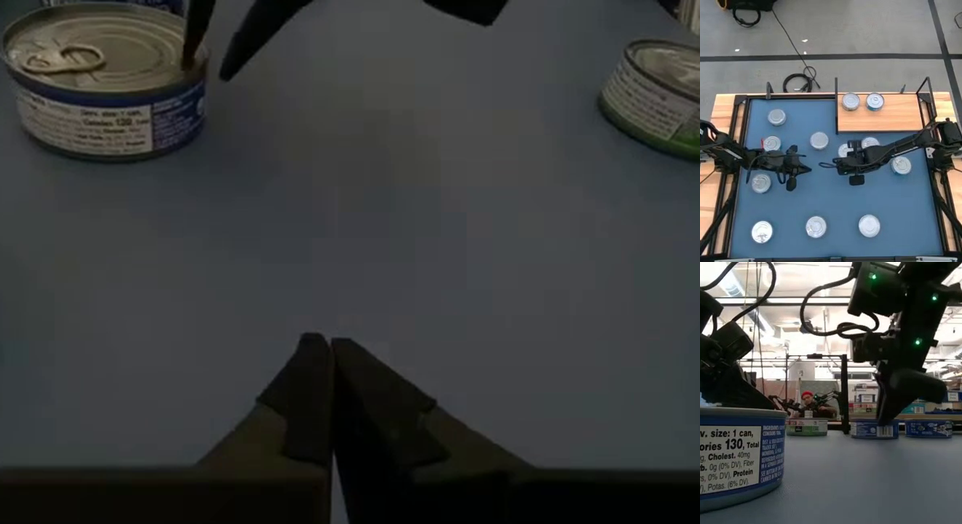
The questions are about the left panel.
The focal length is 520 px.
how much deeper in the frame is the spot at (623, 197) than the spot at (251, 396)
a) 25.7 cm
b) 12.1 cm
c) 17.6 cm
Answer: b
If you measured straight from the blue-labelled tin at (105, 77) to the spot at (623, 197) with a ruler, what would you get?
a) 24.5 cm
b) 118.7 cm
c) 11.2 cm
d) 54.0 cm
Answer: a
Please compute the straight-line distance between the spot at (251, 396) and the spot at (285, 165).
a) 11.6 cm
b) 20.7 cm
Answer: a
Where along the depth axis is the blue-labelled tin at (105, 77), counting from the camera?
a) 11.6 cm
b) 19.8 cm
c) 6.8 cm
d) 33.9 cm
Answer: b
depth from camera for the spot at (475, 72)
a) 34.0 cm
b) 19.5 cm
c) 11.2 cm
Answer: a
